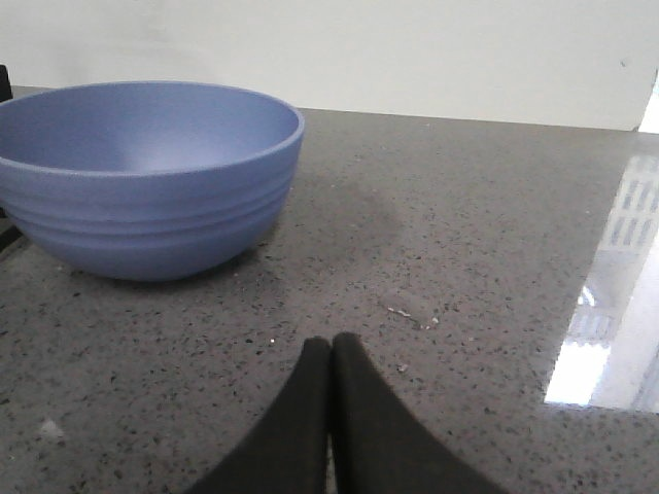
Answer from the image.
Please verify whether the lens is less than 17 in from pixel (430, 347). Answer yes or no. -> yes
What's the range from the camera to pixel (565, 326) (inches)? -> The depth is 9.4 in.
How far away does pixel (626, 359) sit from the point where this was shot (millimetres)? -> It's about 222 mm away.
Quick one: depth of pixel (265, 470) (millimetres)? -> Estimated at 66 mm.
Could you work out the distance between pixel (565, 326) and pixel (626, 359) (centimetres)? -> Best guess: 2.8 cm.
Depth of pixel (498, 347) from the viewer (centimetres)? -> Estimated at 22.3 cm.
